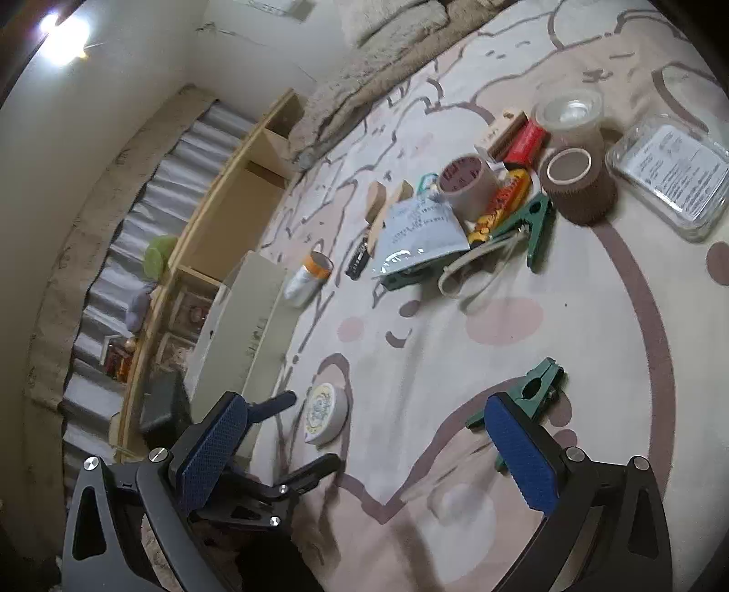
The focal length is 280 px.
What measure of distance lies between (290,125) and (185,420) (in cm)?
156.4

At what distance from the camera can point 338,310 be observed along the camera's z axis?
1.046 feet

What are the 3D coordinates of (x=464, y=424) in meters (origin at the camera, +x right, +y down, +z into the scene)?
(0.050, 0.056, 0.129)

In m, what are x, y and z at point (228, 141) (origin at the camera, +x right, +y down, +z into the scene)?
(-0.721, -0.897, 1.140)

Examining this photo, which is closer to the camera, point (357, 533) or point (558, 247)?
point (558, 247)

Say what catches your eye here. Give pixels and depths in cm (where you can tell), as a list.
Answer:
- clear lidded box [675, 173]
- tape measure [326, 412]: 21.9 cm
- green clip [533, 392]: 10.4 cm
- foil pouch [419, 232]: 18.1 cm

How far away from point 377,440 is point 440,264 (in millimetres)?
132

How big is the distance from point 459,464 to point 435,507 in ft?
0.09

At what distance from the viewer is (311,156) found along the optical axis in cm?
93.2

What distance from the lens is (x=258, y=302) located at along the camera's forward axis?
0.41 metres

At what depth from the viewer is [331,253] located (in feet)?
1.45

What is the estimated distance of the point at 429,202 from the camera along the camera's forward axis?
7.52 inches

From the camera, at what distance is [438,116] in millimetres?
315

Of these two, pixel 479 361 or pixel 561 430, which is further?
pixel 479 361

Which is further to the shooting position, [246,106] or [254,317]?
[246,106]

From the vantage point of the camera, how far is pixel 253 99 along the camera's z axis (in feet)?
3.65

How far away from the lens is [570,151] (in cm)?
10.5

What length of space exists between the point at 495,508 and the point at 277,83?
5.344 feet
